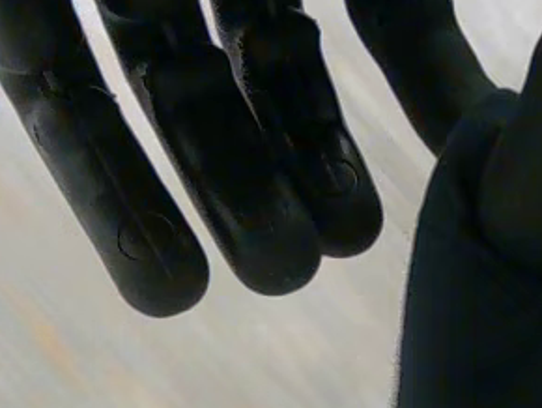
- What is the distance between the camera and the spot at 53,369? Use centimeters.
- That's 71.3 cm.
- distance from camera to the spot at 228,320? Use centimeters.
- About 72.1 cm from the camera.
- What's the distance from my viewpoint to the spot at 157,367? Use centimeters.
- I'd say 71.0 cm.
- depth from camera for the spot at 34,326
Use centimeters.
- About 72.4 cm from the camera.
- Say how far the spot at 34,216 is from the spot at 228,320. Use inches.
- 8.5 in or so.
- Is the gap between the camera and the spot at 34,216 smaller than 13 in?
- no
